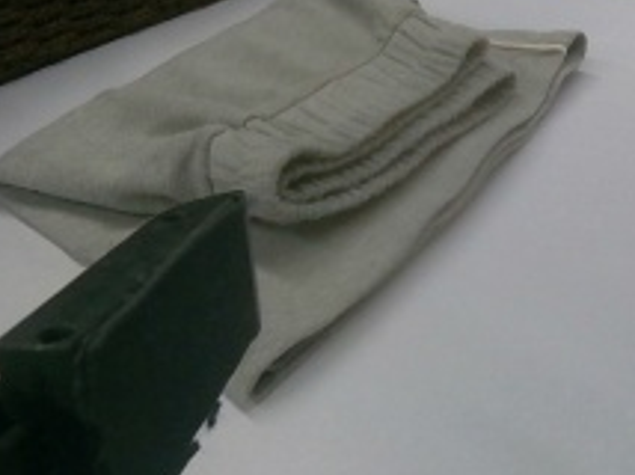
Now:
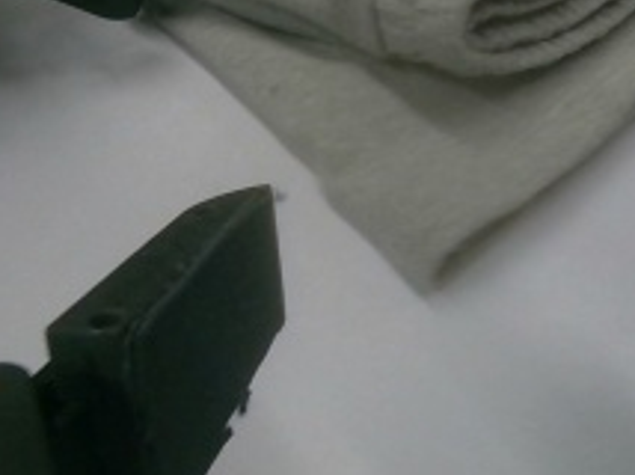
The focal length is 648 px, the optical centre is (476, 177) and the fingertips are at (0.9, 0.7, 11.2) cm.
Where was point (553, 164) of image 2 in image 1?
[354, 289]
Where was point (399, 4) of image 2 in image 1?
[226, 173]
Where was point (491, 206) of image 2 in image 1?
[301, 328]
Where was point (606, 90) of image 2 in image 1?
[400, 223]
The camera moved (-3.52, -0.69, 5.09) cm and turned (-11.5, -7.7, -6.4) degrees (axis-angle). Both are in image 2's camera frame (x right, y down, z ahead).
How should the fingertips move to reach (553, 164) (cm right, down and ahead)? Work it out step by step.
Match in image 1: (354, 289)
Lens distortion: small
Without the rotation = (354, 289) rotated by (11.5, 7.7, 6.4) degrees = (439, 148)
Disparity in x = 439 - 553 = -114 px
Pixels from centre = 439 - 476 = -37 px
Depth = (focal length * move right - pixels from centre * move ahead) / disparity = (648 * (-3.52) - (-37) * 5.09) / (-114) = (-2280.96 - (-188.33)) / (-114) = -2092.63 / (-114) = 18.4 cm
Right of the camera = (x - centre x) * depth / focal length = (553 - 476) * 18.4 / 648 = 2.2 cm
Down from the camera = (y - centre y) * depth / focal length = (164 - 177) * 18.4 / 648 = -0.4 cm
Offset = (right, down, depth) - fingertips = (2.2, -0.4, 18.4) - (0.9, 0.7, 11.2) = (1.3, -1.1, 7.2) cm
Is that point where the fingertips would close? no
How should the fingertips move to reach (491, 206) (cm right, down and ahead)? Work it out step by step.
Match in image 1: (301, 328)
Lens distortion: small
Without the rotation = (301, 328) rotated by (11.5, 7.7, 6.4) degrees = (387, 179)
Disparity in x = 387 - 491 = -104 px
Pixels from centre = 387 - 476 = -89 px
Depth = (focal length * move right - pixels from centre * move ahead) / disparity = (648 * (-3.52) - (-89) * 5.09) / (-104) = (-2280.96 - (-453.01)) / (-104) = -1827.95 / (-104) = 17.6 cm
Right of the camera = (x - centre x) * depth / focal length = (491 - 476) * 17.6 / 648 = 0.4 cm
Down from the camera = (y - centre y) * depth / focal length = (206 - 177) * 17.6 / 648 = 0.8 cm
Offset = (right, down, depth) - fingertips = (0.4, 0.8, 17.6) - (0.9, 0.7, 11.2) = (-0.5, 0.1, 6.4) cm
Is that point where the fingertips would close? no
